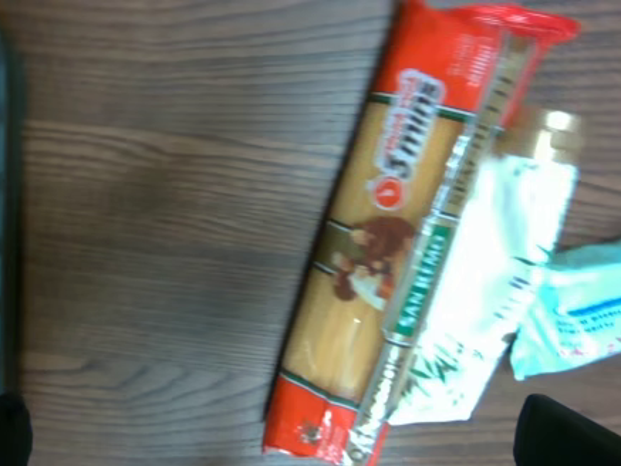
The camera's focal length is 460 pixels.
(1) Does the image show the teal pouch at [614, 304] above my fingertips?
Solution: yes
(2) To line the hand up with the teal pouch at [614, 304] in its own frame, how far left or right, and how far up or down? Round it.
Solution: 22 cm right and 8 cm down
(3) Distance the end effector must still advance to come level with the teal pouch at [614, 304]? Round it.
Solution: 17 cm
